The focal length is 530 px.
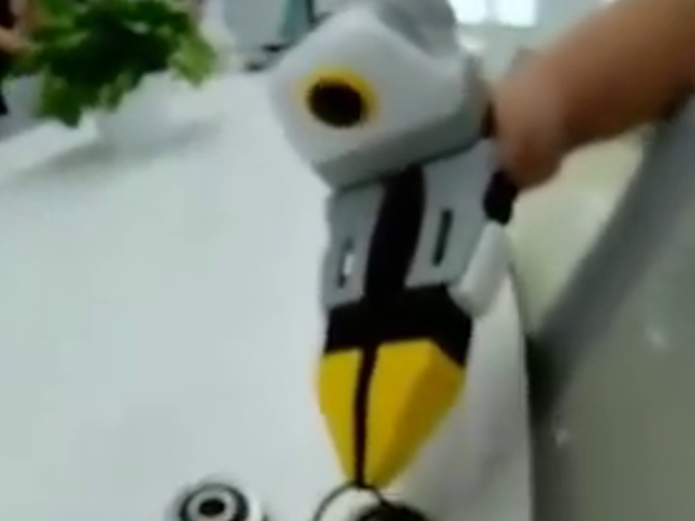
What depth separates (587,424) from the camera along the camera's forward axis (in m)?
0.273

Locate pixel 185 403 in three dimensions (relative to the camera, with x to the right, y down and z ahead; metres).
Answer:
(-0.093, 0.081, 0.289)

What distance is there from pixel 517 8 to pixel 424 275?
4780mm

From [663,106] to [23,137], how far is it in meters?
1.330

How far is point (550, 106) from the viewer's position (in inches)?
10.11

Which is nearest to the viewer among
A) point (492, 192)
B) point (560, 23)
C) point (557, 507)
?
point (492, 192)

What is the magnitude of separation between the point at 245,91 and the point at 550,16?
382.6 centimetres

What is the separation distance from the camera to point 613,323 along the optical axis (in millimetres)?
289

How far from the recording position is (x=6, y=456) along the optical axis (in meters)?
0.243

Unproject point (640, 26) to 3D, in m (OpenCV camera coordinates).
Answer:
(0.158, -0.131, 0.241)

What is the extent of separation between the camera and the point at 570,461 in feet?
0.882

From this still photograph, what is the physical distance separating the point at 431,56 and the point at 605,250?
0.191m

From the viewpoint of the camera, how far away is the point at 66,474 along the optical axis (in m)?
0.235

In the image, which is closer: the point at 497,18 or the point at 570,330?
the point at 570,330

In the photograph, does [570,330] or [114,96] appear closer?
[570,330]

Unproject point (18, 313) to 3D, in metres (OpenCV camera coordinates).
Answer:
(-0.272, 0.039, 0.382)

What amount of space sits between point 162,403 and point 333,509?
4.90 inches

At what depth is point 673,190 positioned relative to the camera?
0.263 meters

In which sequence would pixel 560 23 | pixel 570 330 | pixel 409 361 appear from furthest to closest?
pixel 560 23 → pixel 570 330 → pixel 409 361

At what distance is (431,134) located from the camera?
0.198 meters

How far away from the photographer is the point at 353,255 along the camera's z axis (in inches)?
8.46

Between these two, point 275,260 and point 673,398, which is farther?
point 275,260

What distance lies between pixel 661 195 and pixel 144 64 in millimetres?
754
